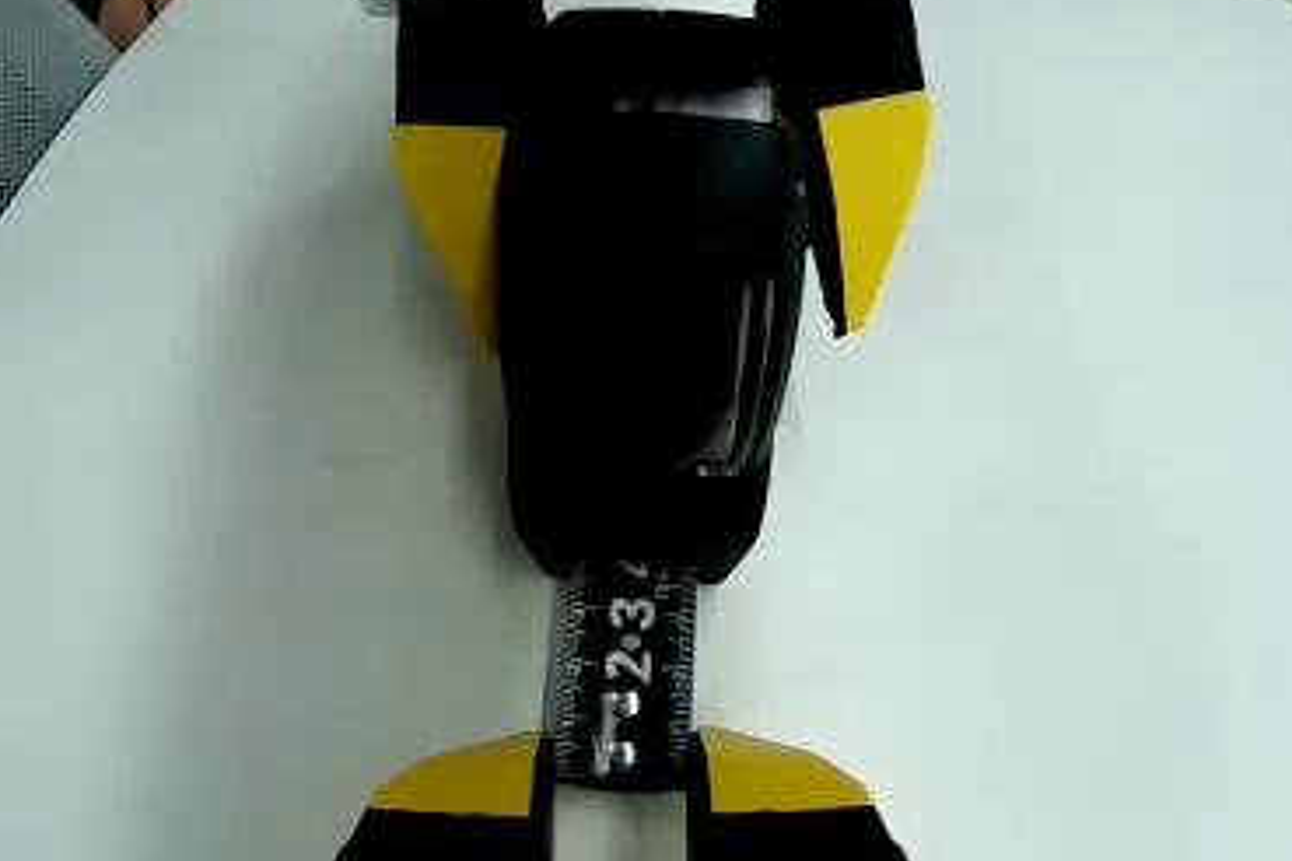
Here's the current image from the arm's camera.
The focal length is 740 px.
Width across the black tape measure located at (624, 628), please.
Looks like 2.3 centimetres.

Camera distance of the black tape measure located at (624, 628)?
Close to 12.3 centimetres.

